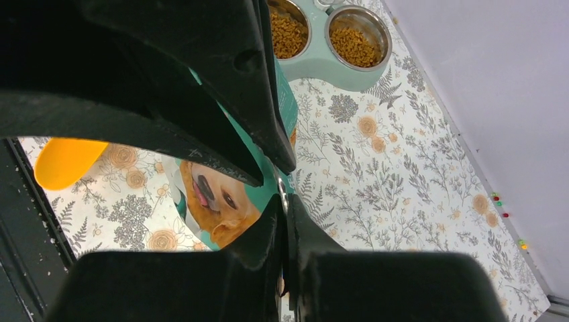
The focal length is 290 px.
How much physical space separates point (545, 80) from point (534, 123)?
0.253 ft

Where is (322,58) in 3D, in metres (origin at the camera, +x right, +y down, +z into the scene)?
(0.061, -0.183, 0.501)

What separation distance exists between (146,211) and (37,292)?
0.547 ft

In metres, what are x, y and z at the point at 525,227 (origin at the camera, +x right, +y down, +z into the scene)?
(0.503, 0.132, 0.605)

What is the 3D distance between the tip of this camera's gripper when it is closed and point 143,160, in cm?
37.6

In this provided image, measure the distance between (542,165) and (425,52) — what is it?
308mm

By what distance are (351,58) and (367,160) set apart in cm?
19.7

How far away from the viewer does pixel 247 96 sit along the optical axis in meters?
0.090

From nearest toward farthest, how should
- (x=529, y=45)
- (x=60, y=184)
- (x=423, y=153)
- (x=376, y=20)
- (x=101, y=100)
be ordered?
(x=101, y=100) < (x=60, y=184) < (x=529, y=45) < (x=376, y=20) < (x=423, y=153)

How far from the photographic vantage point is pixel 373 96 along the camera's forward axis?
0.577 m

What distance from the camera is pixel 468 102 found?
58.6 cm

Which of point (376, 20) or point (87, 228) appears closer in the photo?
point (87, 228)

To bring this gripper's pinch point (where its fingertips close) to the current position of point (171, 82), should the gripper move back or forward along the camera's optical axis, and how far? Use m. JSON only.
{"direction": "back", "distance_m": 0.052}

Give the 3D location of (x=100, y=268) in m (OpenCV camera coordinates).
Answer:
(-0.021, 0.012, 0.033)

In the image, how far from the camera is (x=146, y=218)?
43.8cm

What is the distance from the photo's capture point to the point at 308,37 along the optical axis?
50.3 cm

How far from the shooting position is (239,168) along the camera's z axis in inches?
5.01

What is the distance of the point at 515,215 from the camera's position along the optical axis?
611 mm

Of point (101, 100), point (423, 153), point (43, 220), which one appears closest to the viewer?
point (101, 100)

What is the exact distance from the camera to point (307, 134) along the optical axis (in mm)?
527

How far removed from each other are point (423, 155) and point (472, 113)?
137 millimetres

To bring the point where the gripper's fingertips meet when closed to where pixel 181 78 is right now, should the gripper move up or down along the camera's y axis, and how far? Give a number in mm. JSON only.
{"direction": "up", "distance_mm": 50}

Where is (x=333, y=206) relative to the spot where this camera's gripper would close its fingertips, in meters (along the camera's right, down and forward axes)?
(0.082, 0.056, 0.366)

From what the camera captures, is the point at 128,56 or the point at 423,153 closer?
the point at 128,56

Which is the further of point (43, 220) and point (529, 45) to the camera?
point (529, 45)

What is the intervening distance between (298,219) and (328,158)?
0.430m

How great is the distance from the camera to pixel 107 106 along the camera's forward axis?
0.225 feet
